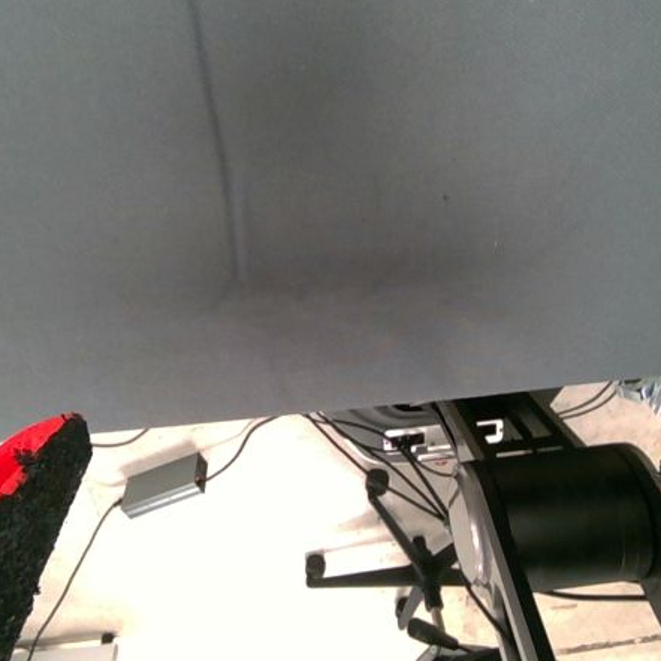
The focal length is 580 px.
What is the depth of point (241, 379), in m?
0.22
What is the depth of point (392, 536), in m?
1.54
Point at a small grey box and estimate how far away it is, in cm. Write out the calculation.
Position in the image: (175, 480)
Edges: (123, 499), (205, 470)
Apparent span = sqrt((205 - 123)^2 + (499 - 470)^2) = 87 px
Actual span: about 21.4 cm
Distance = focal length * actual span / apparent span = 580 * 21.4 / 87 = 142.7 cm
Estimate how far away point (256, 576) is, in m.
1.70
